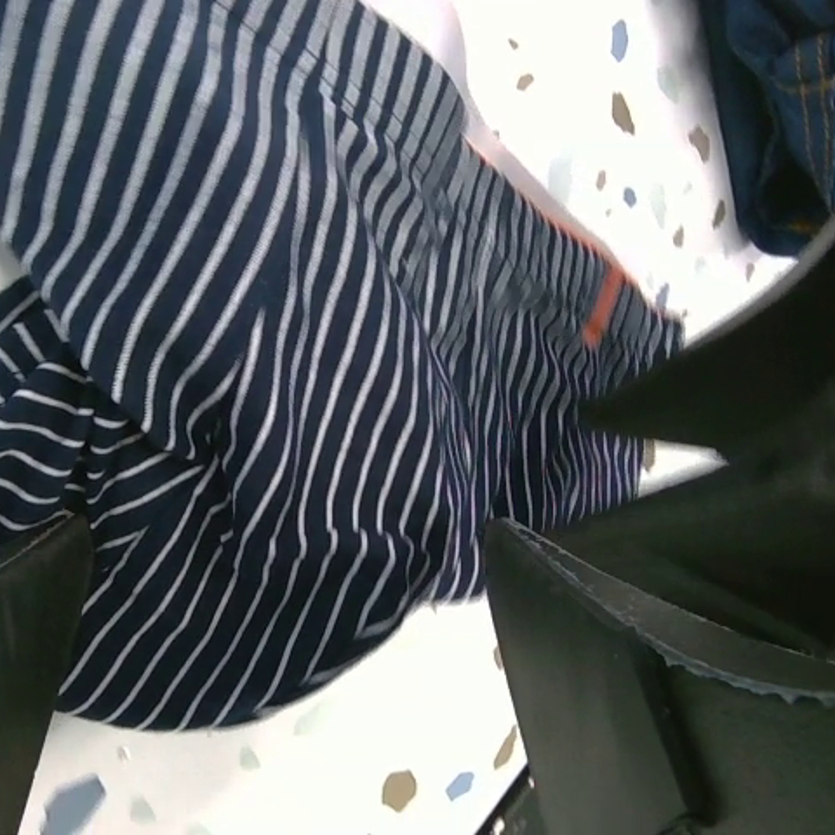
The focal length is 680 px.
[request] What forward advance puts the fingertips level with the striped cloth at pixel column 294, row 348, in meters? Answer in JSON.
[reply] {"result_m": 0.039}
